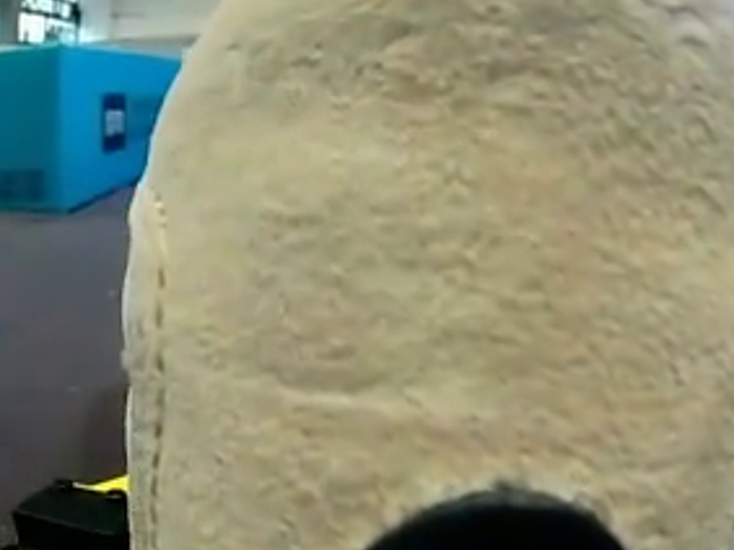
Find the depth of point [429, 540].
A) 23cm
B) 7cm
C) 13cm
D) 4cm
D)
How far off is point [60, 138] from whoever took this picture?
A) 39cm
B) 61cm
A)
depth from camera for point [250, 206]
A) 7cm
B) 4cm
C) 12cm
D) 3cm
B)
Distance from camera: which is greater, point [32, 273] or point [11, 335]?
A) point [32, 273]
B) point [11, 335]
A)
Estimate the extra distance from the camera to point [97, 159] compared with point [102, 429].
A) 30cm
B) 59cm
A)
